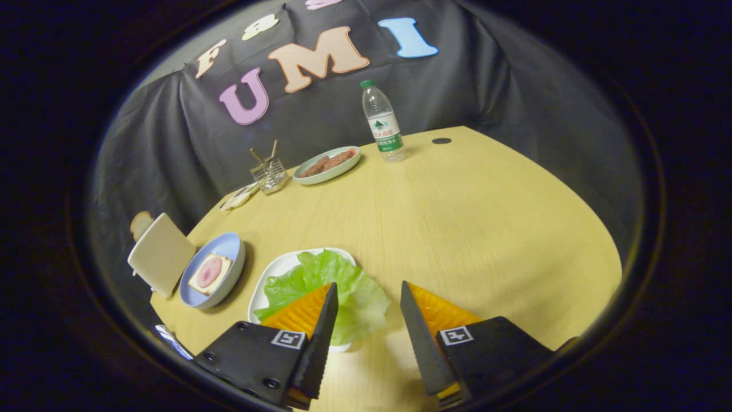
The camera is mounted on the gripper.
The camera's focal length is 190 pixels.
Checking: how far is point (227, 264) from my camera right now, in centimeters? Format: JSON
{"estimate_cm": 25.9}

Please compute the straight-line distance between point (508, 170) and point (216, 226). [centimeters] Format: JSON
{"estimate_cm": 84.4}

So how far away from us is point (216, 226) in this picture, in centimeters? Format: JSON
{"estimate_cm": 49.1}

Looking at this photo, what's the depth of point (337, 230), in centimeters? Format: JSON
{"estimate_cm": 29.2}

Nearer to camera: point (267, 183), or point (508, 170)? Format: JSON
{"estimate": "point (508, 170)"}

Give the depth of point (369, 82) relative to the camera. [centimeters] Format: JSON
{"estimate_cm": 31.6}

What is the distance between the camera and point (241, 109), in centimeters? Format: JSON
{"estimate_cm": 63.0}

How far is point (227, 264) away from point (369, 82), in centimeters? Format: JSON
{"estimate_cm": 51.5}

